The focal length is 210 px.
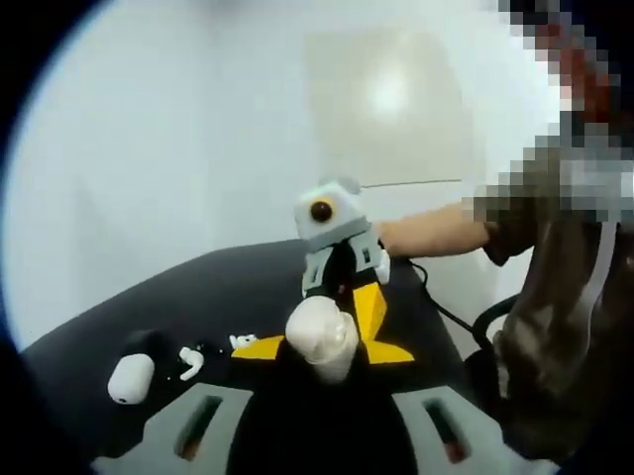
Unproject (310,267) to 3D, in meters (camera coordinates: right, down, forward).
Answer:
(-0.014, 0.025, 0.227)

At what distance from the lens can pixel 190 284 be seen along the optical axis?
0.373 meters

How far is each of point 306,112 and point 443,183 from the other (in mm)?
554

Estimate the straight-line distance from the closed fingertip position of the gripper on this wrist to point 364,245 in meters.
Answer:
0.106

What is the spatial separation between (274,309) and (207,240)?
2.311 ft

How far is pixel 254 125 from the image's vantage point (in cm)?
69.1

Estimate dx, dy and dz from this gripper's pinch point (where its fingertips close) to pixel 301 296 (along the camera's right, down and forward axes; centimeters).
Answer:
(-2.5, 1.5, 13.6)

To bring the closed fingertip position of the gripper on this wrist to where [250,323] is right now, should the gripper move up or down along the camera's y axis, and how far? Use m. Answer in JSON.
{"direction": "down", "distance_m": 0.034}

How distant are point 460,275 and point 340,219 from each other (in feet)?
2.366

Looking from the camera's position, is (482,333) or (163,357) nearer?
(163,357)

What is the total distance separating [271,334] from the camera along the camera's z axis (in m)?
0.181

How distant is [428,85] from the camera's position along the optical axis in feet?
1.785

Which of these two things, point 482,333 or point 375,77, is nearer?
point 482,333

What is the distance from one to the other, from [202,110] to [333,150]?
2.168ft

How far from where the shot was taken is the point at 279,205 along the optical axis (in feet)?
2.460

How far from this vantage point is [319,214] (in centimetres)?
21.7

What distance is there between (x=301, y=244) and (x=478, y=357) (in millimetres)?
530

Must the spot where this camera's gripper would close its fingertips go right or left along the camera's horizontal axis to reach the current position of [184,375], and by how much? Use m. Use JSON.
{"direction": "left", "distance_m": 0.108}

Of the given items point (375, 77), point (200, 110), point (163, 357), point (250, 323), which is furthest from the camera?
point (200, 110)

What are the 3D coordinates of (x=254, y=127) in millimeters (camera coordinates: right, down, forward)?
(-270, -458, 693)

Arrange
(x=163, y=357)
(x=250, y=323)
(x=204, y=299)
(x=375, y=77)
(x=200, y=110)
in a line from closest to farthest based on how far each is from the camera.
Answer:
(x=163, y=357) → (x=250, y=323) → (x=204, y=299) → (x=375, y=77) → (x=200, y=110)

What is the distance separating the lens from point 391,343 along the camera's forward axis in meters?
0.145

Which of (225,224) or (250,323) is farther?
(225,224)

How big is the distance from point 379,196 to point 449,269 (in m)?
0.390

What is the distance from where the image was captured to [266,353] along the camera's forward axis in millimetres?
86

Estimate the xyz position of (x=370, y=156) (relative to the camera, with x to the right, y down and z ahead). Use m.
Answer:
(0.162, -0.300, 0.660)

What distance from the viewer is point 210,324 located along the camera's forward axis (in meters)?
0.209
